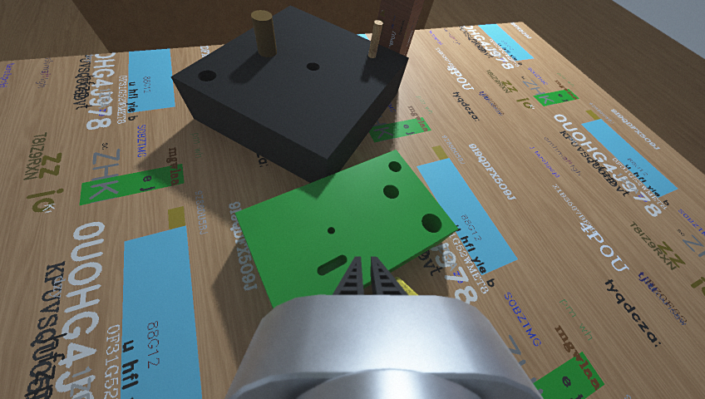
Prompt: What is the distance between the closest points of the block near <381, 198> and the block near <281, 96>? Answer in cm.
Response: Roughly 0.4 cm.

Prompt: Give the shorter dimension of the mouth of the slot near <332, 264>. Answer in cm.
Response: Roughly 0.8 cm.

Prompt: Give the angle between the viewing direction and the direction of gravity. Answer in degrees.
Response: Roughly 30 degrees.

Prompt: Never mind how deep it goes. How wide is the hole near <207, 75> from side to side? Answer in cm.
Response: Roughly 1.9 cm.

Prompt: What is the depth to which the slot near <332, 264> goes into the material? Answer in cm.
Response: Roughly 1.1 cm.

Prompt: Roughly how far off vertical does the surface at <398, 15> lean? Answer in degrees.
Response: Roughly 0 degrees.

